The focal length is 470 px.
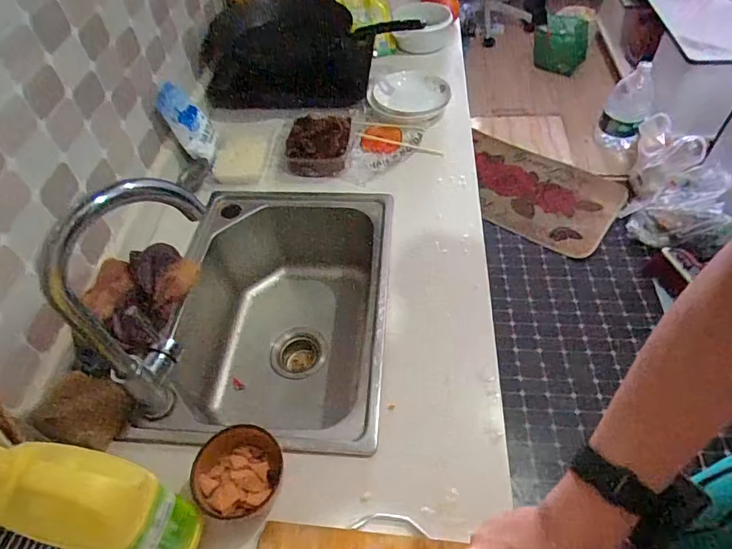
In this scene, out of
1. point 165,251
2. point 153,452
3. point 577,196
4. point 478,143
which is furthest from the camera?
point 478,143

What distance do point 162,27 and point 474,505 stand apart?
0.944 meters

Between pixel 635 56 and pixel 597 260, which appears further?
pixel 635 56

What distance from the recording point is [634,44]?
7.314 feet

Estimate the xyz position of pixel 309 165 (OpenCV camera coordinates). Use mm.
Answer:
(-109, -209, 909)

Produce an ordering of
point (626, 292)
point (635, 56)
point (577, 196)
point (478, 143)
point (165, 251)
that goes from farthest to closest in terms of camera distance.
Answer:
point (635, 56) → point (478, 143) → point (577, 196) → point (626, 292) → point (165, 251)

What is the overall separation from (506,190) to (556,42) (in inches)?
42.00

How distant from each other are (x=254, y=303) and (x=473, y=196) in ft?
1.592

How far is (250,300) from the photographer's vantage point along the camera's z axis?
97.2 cm

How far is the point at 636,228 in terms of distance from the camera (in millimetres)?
1706

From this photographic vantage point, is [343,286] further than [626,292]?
No

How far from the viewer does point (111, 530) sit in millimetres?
376

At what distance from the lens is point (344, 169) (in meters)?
0.915

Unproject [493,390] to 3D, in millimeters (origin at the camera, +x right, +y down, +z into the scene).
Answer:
(174, 158, 646)

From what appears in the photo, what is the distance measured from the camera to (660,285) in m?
1.582

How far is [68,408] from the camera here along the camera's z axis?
1.923ft

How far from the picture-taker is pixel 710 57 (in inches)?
67.19

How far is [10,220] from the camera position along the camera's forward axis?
1.830 ft

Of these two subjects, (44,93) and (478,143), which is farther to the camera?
(478,143)

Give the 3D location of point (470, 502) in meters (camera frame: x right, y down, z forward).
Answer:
(0.121, 0.266, 0.552)

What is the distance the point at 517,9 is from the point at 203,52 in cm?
202.7

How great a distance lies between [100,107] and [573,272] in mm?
1522

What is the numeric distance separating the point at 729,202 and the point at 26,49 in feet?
6.062
